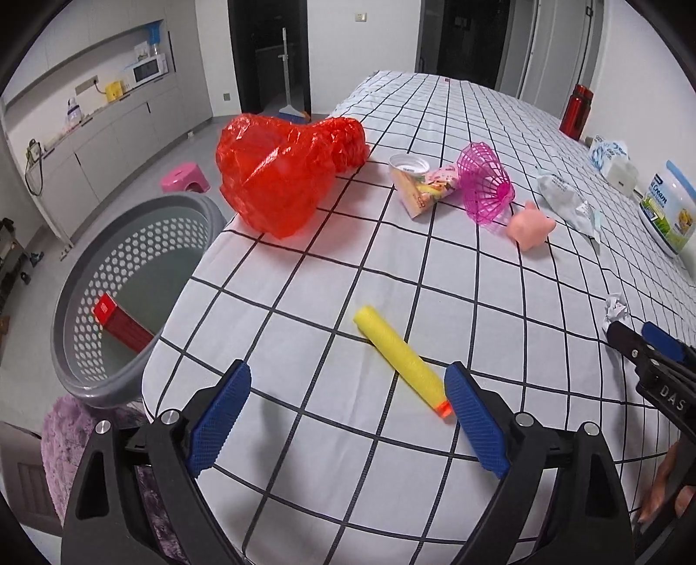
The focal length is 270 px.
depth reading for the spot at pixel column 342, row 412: 12.0 centimetres
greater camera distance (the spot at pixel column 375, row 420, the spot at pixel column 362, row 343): the spot at pixel column 362, row 343
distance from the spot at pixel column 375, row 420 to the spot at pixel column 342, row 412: 1.6 centimetres
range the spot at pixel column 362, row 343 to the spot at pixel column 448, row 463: 7.9 centimetres
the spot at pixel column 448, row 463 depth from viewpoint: 10.4 centimetres
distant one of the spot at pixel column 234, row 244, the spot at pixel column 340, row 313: the spot at pixel column 234, row 244
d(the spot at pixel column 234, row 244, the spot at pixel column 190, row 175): 161.9 centimetres
